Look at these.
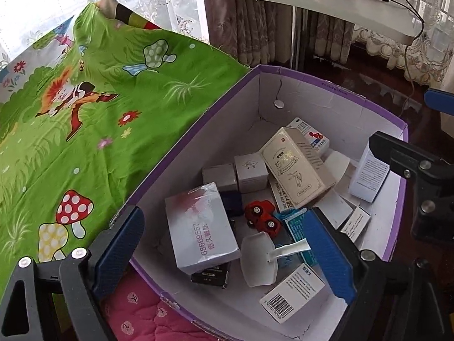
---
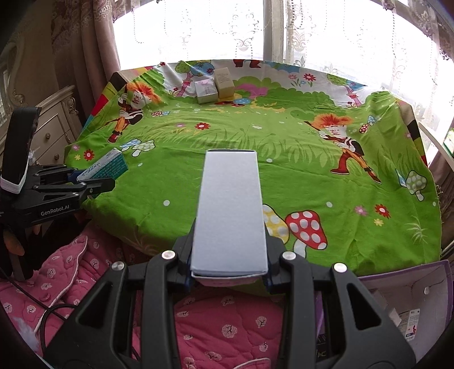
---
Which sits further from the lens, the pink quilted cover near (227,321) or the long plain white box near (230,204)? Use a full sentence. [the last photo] Comparing the long plain white box near (230,204) with the pink quilted cover near (227,321), the object at greater depth is the pink quilted cover.
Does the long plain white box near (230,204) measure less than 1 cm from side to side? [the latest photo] no
